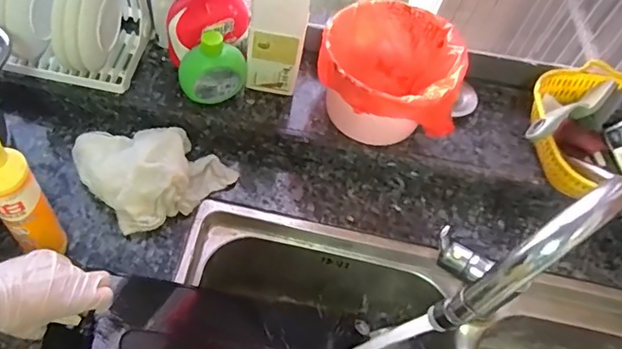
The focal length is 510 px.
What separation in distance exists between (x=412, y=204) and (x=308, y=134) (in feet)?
0.588

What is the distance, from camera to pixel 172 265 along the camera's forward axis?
65.5 cm

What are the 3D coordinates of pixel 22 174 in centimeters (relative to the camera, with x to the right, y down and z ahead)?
(-29.7, 0.0, 48.4)

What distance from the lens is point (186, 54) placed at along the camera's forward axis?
0.690m

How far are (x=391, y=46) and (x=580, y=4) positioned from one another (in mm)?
707

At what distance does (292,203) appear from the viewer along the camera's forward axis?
734mm

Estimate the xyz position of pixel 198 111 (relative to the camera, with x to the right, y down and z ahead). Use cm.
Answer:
(-17.0, -9.6, 73.9)

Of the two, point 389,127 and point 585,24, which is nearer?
point 389,127

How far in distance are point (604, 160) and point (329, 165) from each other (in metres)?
0.354

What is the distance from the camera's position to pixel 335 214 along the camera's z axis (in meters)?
0.736

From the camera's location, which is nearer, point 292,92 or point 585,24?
point 292,92

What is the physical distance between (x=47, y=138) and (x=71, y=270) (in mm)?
354

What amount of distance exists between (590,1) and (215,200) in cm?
98.8

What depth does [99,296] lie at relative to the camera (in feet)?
1.633

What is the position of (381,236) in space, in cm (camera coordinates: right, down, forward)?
(9.2, 8.4, 73.1)

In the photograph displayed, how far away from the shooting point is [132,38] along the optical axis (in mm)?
771

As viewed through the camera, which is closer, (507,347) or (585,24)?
(507,347)

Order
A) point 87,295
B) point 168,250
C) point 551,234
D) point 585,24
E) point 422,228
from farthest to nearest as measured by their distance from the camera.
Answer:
point 585,24, point 422,228, point 168,250, point 87,295, point 551,234

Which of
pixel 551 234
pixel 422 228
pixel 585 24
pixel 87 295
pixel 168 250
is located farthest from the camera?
pixel 585 24

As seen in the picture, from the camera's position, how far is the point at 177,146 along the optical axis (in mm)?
680

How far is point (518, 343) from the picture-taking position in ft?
2.605

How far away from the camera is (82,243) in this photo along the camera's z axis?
25.57 inches

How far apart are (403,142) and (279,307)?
307 mm
